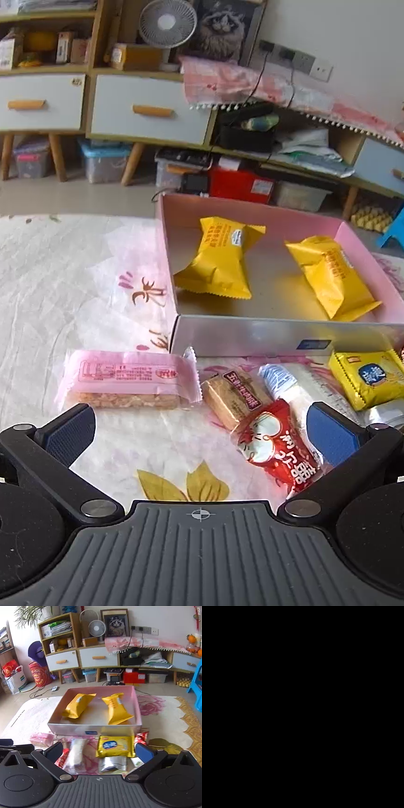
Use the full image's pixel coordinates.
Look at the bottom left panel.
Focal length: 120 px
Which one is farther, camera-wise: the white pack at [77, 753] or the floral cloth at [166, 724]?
Farther: the floral cloth

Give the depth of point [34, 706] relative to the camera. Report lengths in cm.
Its depth is about 46.8cm.

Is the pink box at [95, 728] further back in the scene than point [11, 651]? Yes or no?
no

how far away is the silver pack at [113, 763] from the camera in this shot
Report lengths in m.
Close to 0.220m.

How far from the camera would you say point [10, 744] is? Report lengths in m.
0.202m from the camera.

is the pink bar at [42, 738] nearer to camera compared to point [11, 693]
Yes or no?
yes

